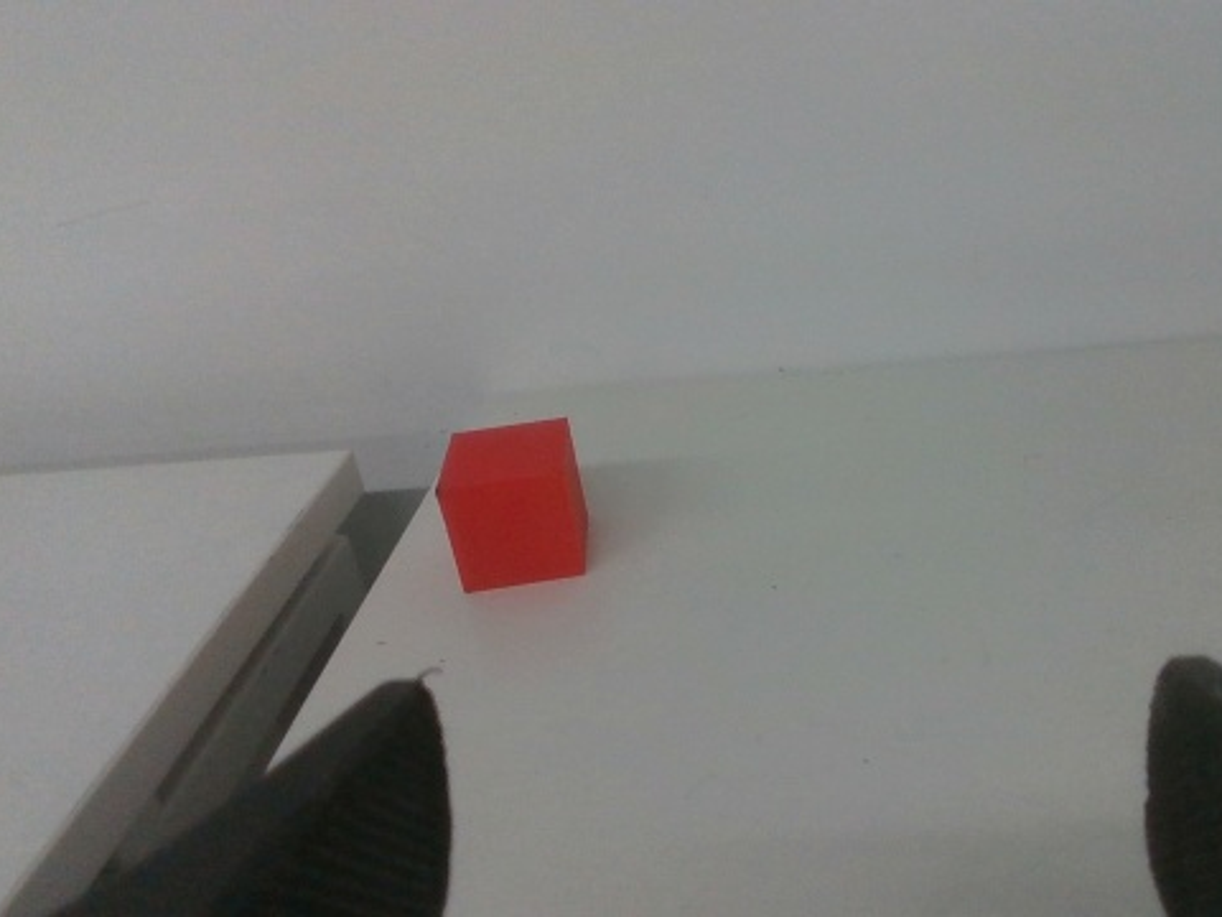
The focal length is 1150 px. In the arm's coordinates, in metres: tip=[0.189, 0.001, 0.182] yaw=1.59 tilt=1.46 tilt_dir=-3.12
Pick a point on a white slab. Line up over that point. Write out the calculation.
White slab: pixel (790, 722)
Where the gripper would land: below the picture
Error right in the picture ≈ -0.007 m
Error up in the picture ≈ 0.212 m
Picture right, in the arm's axes = (cos(yaw), sin(yaw)) = (cos(1.59), sin(1.59)) = (-0.019, 1.000)
Picture up, in the arm's axes = (-sin(yaw), cos(yaw)) = (-1.000, -0.019)
Move = error right × picture right + error up × picture up = -0.007 × (-0.019, 1.000) + 0.212 × (-1.000, -0.019) = (-0.212, -0.011) m
Goal = tip + move = (0.189, 0.001) + (-0.212, -0.011) = (-0.023, -0.010) m
Length of the move = √((-0.212)² + (-0.011)²) = 0.212 m
Lined up before the move (within 0.02 m)? 0.212 ≥ 0.02, so no
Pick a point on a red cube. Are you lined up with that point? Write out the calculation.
Red cube: pixel (507, 487)
Where the gripper would land: below the picture
Error right in the picture ≈ -0.113 m
Error up in the picture ≈ 0.312 m
Picture right, in the arm's axes = (cos(yaw), sin(yaw)) = (cos(1.59), sin(1.59)) = (-0.019, 1.000)
Picture up, in the arm's axes = (-sin(yaw), cos(yaw)) = (-1.000, -0.019)
Move = error right × picture right + error up × picture up = -0.113 × (-0.019, 1.000) + 0.312 × (-1.000, -0.019) = (-0.310, -0.119) m
Goal = tip + move = (0.189, 0.001) + (-0.310, -0.119) = (-0.121, -0.118) m
Length of the move = √((-0.310)² + (-0.119)²) = 0.332 m
Lined up (within 0.02 m)? 0.332 ≥ 0.02, so no
